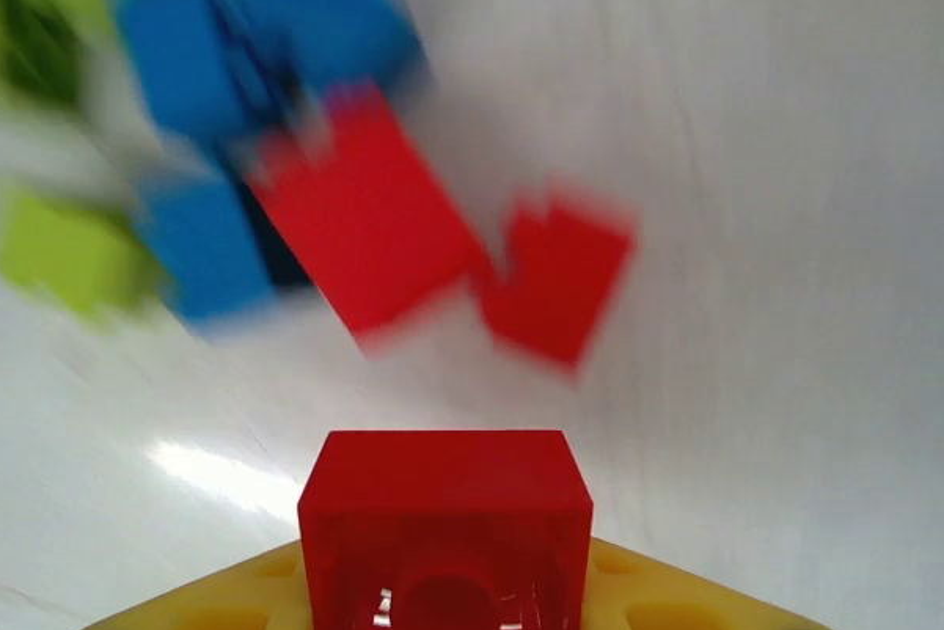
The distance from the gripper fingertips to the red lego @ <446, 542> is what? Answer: The gap is 3.2 centimeters.
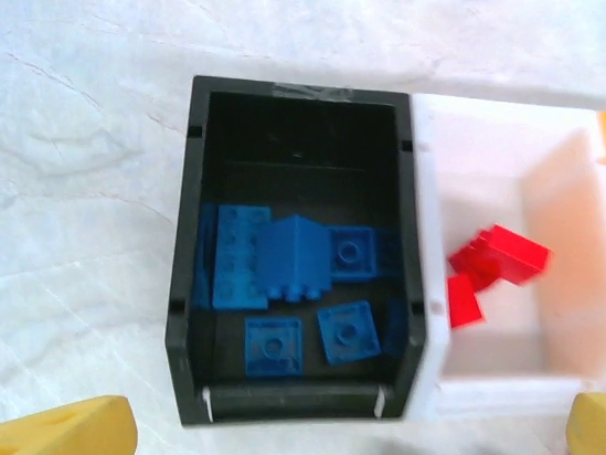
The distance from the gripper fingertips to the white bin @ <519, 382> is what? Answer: The gap is 18.3 centimeters.
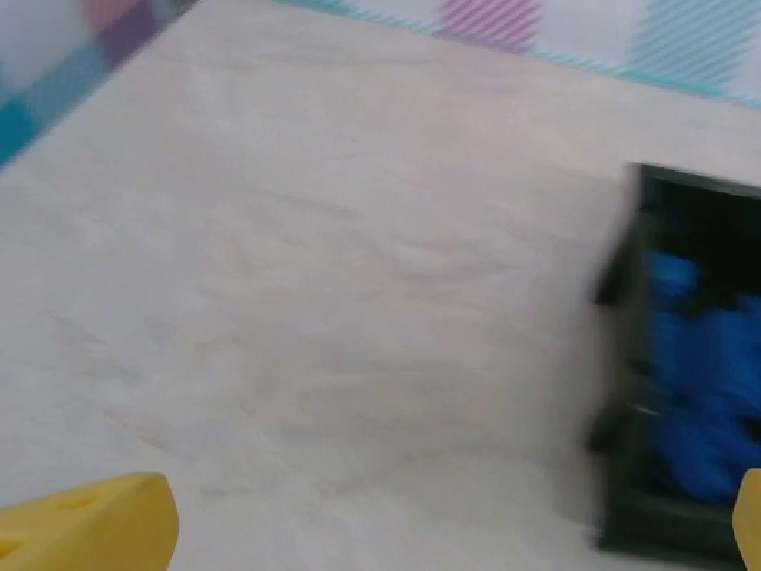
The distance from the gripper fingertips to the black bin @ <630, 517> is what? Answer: The gap is 14.8 centimeters.
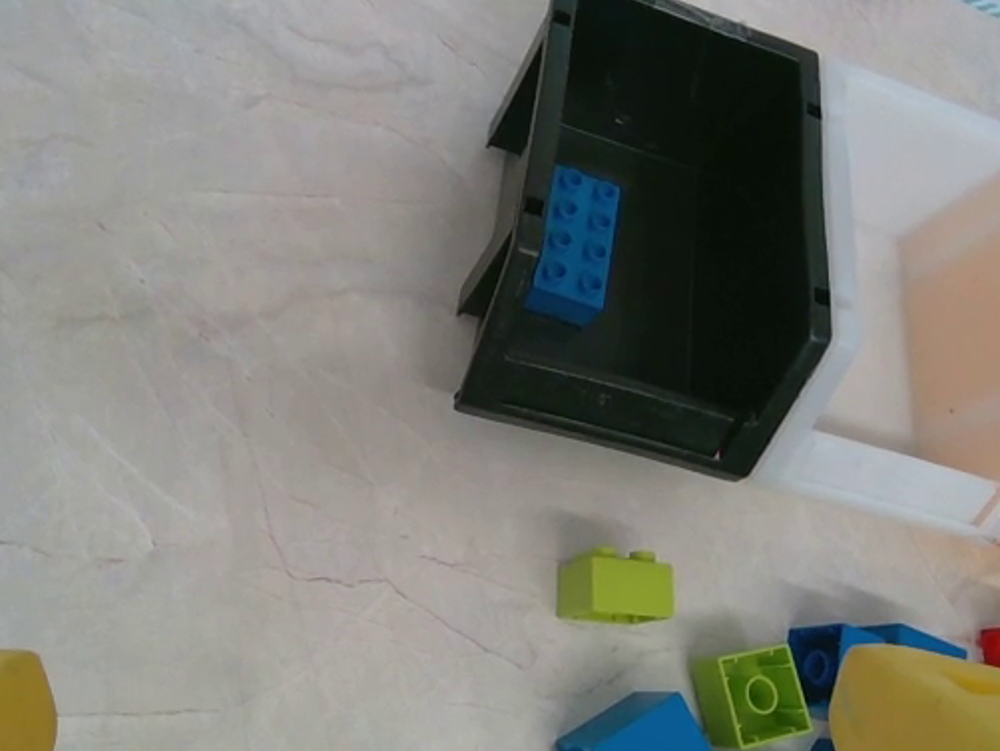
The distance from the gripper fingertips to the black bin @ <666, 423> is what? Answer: The gap is 22.0 centimeters.
